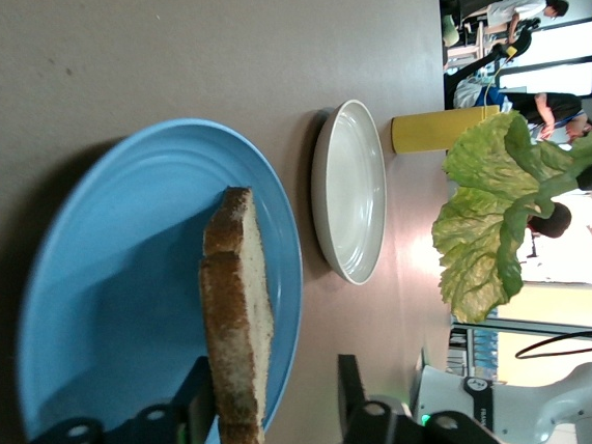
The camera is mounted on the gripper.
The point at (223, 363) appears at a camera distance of 13.5 cm.
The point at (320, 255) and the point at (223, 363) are 27.5 cm apart.
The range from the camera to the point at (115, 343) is 18.1 cm.
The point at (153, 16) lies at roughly 21.4 cm from the camera.
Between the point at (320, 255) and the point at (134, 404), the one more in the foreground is the point at (134, 404).
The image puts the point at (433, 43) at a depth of 114.3 cm.
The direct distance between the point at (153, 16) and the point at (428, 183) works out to 91.8 cm.
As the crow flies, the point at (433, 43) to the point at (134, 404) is 122.2 cm.
